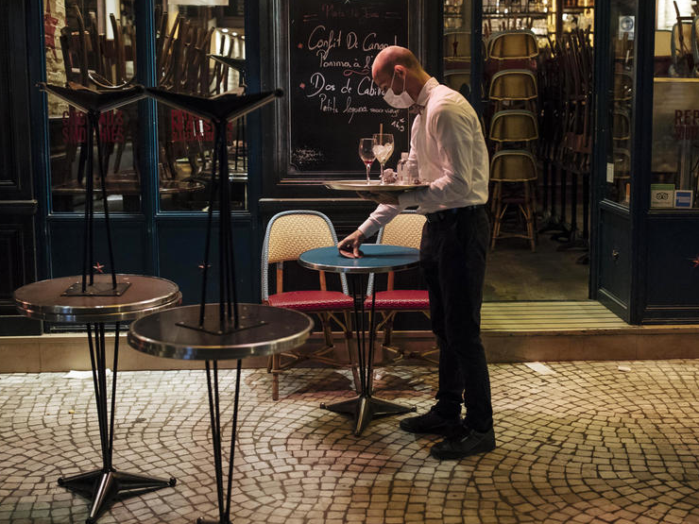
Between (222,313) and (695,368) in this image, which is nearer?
(222,313)

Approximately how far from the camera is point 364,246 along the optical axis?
5221 millimetres

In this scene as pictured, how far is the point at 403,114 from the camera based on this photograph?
6071 mm

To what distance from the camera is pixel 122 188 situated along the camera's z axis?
20.4 ft

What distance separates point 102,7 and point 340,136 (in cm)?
174

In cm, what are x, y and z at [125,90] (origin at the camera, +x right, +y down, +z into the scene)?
(-95, -73, 397)

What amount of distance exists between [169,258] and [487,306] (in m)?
2.37

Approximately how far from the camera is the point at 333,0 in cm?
590

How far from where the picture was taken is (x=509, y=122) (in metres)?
9.11

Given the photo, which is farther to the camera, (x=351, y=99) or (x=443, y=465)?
(x=351, y=99)

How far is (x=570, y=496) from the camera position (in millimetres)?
4035

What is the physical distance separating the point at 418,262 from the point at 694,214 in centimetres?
256

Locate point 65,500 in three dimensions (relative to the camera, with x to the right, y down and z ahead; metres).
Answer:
(-1.22, 1.03, 4.10)

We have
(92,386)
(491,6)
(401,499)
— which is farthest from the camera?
(491,6)

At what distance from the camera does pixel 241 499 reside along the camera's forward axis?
407 centimetres

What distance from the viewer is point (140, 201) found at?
20.3 feet

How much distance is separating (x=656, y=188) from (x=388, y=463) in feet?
9.93

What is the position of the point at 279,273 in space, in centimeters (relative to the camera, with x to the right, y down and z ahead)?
(-43, 7, 571)

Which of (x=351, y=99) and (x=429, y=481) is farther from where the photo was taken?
(x=351, y=99)

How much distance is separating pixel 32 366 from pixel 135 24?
2287 millimetres

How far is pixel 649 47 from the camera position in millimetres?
6113

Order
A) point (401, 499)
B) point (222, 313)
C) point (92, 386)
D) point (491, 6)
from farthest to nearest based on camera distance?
point (491, 6)
point (92, 386)
point (401, 499)
point (222, 313)

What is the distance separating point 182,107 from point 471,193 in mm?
1621
